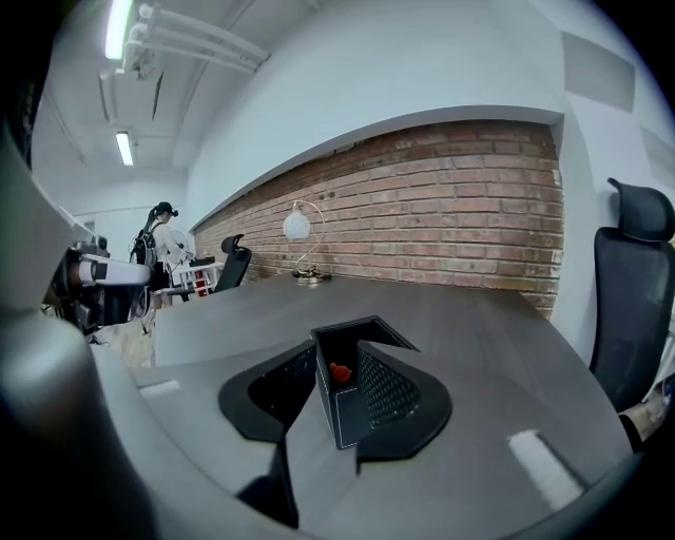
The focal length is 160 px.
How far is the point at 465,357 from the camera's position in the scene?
8.65 inches

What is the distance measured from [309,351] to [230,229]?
6.788 feet

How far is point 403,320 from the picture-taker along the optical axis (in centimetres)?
37.9

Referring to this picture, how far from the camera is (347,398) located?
9.7 centimetres

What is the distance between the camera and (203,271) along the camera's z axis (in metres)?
1.647

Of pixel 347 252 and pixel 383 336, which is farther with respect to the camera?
pixel 347 252

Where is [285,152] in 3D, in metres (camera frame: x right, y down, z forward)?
(-0.300, -0.635, 0.768)

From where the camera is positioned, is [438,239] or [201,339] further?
[438,239]

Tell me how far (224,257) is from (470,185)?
101.07 inches

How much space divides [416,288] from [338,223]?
50.1cm

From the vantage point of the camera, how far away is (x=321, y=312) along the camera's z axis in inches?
18.03

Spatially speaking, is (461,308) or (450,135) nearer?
(461,308)

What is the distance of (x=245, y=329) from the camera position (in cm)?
37.0

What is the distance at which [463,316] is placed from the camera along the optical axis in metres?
0.347

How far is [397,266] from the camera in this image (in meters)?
0.686

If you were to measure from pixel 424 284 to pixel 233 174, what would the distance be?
1653mm

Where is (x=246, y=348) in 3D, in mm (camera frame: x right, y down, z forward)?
(-202, 185, 296)

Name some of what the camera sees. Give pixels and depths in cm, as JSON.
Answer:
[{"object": "holder", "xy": [340, 402], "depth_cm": 9.5}, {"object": "pen", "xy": [340, 372], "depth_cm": 10.3}]
